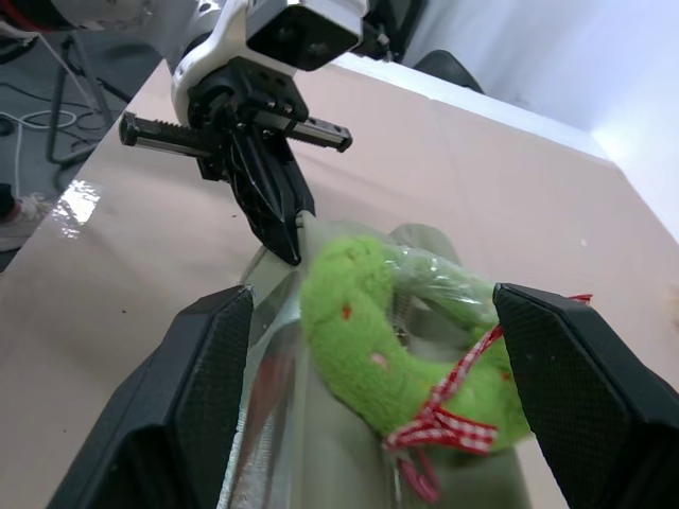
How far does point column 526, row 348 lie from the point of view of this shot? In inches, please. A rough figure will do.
About 3 in.

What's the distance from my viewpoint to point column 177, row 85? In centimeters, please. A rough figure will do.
About 21 cm.

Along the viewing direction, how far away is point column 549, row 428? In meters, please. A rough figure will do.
About 0.08 m.

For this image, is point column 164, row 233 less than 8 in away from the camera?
No.

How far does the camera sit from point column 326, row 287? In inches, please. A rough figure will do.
About 5 in.

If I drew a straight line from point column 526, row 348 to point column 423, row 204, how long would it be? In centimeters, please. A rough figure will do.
About 37 cm.

